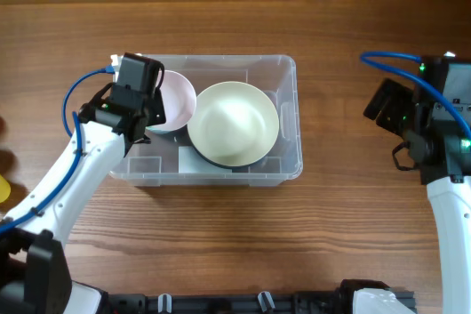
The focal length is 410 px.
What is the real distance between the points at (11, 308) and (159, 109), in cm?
41.1
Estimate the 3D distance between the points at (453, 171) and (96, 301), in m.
0.552
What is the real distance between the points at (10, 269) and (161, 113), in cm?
37.8
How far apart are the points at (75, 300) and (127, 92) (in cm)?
31.3
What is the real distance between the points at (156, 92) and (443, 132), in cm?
46.0
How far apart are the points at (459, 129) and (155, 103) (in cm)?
47.3
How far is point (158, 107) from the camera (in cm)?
73.7
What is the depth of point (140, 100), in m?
0.606
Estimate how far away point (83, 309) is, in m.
0.636
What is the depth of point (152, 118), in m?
0.742
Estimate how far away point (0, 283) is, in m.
0.445
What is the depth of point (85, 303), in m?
0.638
